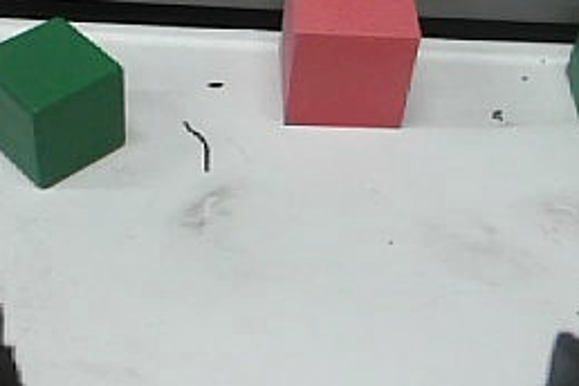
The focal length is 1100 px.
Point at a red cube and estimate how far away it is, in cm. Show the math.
Pixel: (351, 10)
Endpoints: (284, 38), (418, 46)
Apparent size = √((418 − 284)² + (46 − 38)²) = 134 px
Physical size ≈ 6.2 cm
Depth = focal length × physical size / apparent size = 1100 × 6.2 / 134 = 50.9 cm
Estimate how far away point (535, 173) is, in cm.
53.9
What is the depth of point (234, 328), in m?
0.456
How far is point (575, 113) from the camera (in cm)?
57.2
